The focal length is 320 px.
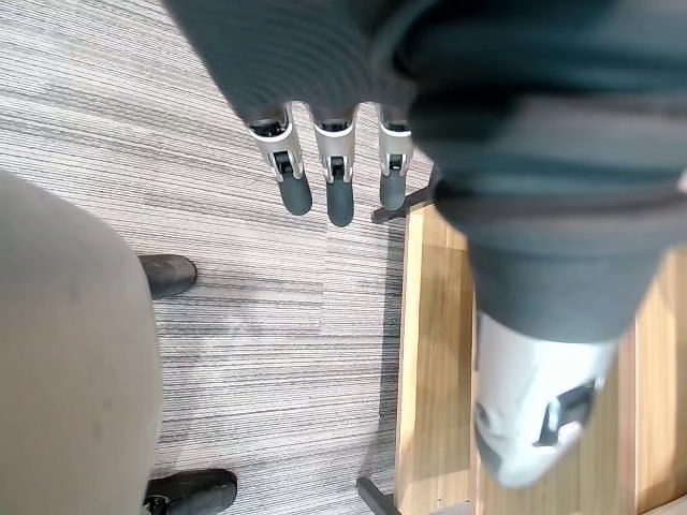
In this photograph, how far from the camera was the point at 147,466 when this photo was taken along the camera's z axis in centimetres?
15.2

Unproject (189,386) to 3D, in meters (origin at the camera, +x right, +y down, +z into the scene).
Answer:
(-0.257, 0.188, 0.514)

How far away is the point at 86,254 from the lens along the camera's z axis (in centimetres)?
14.2

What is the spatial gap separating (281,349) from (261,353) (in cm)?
3.6

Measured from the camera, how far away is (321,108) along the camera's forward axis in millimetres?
80

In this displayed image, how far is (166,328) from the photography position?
50.2cm

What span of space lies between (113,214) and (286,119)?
0.49 metres

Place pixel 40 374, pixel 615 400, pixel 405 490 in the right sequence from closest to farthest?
pixel 40 374 → pixel 615 400 → pixel 405 490

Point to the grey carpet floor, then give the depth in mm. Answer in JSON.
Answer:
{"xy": [268, 312], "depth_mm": 573}

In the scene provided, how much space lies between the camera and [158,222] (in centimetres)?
50.2

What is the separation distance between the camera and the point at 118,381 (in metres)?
0.13

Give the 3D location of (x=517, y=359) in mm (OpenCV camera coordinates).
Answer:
(33, 18, 64)

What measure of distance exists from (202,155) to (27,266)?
1.584 feet

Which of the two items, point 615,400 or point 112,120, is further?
point 112,120

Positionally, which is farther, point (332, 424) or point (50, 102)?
point (332, 424)

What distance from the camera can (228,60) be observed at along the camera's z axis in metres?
0.07

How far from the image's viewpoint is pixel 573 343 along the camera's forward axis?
0.06 m

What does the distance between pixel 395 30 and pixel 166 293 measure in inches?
19.63
